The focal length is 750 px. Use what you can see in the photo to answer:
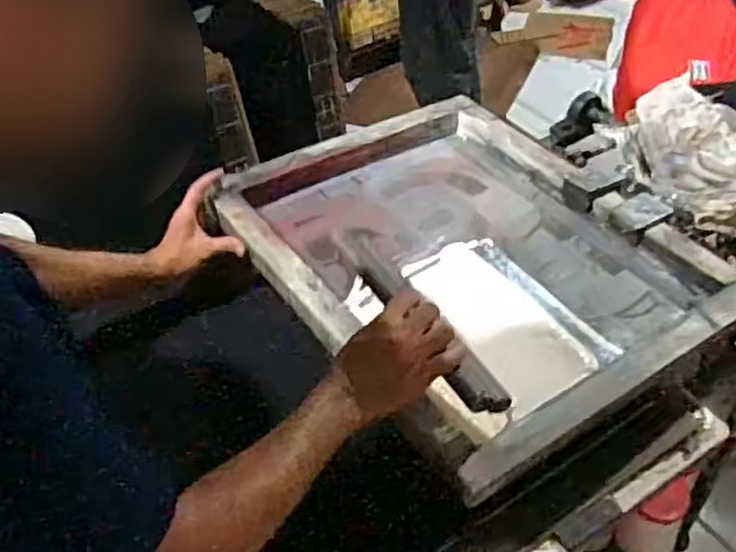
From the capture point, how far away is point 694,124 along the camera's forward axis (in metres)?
1.160

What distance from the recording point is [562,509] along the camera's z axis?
787 millimetres

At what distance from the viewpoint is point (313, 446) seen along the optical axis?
2.145ft

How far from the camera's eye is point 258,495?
1.939 ft

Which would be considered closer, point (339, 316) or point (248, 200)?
point (339, 316)

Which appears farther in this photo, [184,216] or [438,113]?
[438,113]

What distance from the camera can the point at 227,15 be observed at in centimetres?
212.2

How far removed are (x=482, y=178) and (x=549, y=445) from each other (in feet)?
1.633

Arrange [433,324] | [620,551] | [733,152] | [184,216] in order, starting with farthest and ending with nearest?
[620,551] → [733,152] → [184,216] → [433,324]

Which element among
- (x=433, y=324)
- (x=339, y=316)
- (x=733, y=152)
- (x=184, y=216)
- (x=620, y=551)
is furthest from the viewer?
(x=620, y=551)

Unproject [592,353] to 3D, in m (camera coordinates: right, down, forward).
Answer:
(0.264, 0.091, 0.883)

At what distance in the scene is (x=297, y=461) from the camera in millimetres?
636

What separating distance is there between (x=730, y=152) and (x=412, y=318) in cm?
65.5

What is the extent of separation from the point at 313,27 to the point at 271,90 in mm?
216

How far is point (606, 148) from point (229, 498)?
0.861 m

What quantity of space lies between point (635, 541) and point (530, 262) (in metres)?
0.633

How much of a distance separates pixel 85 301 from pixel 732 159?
91.5 centimetres

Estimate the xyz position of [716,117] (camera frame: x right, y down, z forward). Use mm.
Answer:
(545, -248, 1175)

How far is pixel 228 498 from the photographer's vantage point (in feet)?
1.876

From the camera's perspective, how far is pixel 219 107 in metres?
2.035

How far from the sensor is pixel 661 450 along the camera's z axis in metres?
0.838

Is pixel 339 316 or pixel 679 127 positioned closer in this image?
pixel 339 316

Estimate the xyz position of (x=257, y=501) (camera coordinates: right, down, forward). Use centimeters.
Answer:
(-8.6, 17.5, 58.6)
